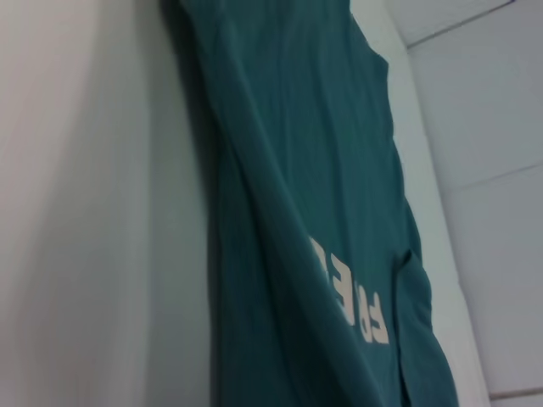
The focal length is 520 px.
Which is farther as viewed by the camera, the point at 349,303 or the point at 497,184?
the point at 497,184

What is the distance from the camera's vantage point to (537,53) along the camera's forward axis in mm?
1037

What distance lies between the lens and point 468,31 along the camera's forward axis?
1144 millimetres

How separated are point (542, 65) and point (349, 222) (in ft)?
2.539

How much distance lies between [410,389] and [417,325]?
9.1 centimetres

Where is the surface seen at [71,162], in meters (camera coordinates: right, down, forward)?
(-0.079, -0.018, 0.211)

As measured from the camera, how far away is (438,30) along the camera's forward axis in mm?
1170

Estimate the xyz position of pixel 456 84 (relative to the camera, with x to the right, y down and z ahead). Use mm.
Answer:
(407, -263, 1114)

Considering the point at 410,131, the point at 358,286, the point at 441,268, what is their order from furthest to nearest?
the point at 410,131, the point at 441,268, the point at 358,286

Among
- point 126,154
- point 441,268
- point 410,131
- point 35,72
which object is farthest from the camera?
point 410,131

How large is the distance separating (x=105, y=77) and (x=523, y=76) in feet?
3.297

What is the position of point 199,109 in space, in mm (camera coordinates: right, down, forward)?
(-40, -58, 310)

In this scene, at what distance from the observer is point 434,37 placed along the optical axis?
3.887ft

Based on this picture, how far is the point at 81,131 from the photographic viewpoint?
22.1 centimetres

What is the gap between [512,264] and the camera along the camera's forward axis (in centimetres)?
91.6

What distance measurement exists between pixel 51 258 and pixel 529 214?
3.030 feet

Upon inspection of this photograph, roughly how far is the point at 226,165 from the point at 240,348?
107 millimetres

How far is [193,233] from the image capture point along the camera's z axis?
0.880ft

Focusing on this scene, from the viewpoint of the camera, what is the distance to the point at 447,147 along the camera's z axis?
3.515ft

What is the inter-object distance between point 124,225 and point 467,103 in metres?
1.008

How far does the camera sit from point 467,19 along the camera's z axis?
45.01 inches

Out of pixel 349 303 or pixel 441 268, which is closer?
pixel 349 303

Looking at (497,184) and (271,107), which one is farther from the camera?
(497,184)
